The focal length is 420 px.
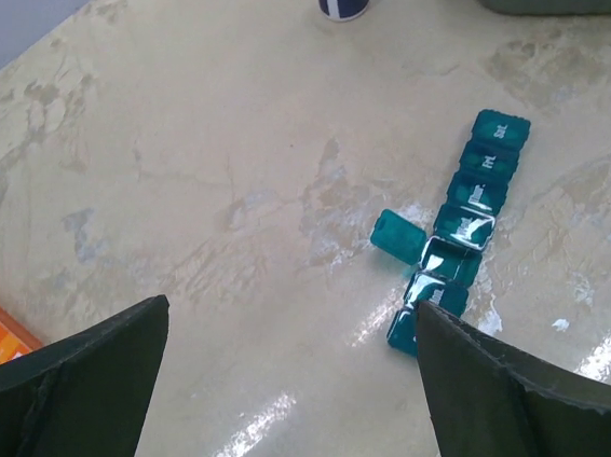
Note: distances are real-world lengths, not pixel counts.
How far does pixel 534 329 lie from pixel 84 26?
55.8 centimetres

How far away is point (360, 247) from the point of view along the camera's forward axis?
33.4cm

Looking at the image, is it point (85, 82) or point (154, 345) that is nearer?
point (154, 345)

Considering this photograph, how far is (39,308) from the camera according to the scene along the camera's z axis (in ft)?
1.213

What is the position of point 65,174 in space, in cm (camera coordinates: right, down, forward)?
(-23.8, -5.4, 42.0)

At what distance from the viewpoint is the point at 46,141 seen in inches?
17.32

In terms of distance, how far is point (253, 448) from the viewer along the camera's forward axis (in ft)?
0.969

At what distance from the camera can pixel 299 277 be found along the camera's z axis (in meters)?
0.335

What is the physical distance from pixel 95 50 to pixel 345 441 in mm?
476

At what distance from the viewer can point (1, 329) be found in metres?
0.342

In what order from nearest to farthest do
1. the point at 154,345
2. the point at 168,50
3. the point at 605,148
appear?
the point at 154,345 < the point at 605,148 < the point at 168,50

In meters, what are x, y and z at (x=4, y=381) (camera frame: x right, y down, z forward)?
(-0.055, 0.028, 0.076)

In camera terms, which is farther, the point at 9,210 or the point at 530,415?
the point at 9,210

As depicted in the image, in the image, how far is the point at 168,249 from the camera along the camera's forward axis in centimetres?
36.6

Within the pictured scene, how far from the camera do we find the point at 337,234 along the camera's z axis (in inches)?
13.45

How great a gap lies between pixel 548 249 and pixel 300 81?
0.261 meters

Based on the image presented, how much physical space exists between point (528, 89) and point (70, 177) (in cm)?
43.1

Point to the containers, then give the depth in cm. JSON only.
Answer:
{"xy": [462, 230], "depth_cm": 29.7}
